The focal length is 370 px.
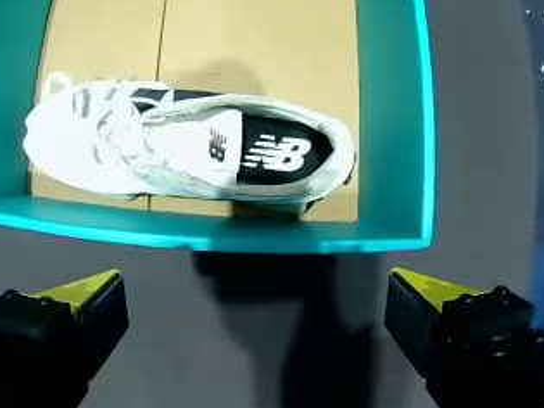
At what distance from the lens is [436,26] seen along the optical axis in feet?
1.246

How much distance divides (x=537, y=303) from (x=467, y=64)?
35.9 cm

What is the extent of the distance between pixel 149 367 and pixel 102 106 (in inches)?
10.99

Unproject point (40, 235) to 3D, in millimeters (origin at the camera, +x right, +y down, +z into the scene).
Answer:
(-249, 44, 342)

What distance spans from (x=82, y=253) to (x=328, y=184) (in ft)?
0.870

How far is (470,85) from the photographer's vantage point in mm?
389

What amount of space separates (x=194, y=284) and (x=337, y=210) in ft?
0.537

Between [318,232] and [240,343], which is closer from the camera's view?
[318,232]

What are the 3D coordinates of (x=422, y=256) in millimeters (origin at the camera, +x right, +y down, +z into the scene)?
(170, 64, 390)

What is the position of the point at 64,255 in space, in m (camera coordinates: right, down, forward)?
(-0.219, 0.062, 0.347)

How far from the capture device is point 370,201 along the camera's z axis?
339 millimetres

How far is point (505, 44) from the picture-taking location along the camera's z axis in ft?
1.292

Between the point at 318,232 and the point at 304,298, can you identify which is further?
the point at 304,298

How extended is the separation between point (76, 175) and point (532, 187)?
1.757ft

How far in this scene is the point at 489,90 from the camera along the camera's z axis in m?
0.393

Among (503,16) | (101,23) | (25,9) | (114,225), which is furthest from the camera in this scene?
(503,16)

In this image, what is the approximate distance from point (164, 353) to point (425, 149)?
1.063ft

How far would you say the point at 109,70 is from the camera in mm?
335

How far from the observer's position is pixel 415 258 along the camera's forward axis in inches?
15.33

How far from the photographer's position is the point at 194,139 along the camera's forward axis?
0.257 metres

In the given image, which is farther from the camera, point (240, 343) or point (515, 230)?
point (515, 230)

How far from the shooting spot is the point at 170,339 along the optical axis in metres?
0.364

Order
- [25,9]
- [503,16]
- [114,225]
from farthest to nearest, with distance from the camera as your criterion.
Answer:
1. [503,16]
2. [25,9]
3. [114,225]
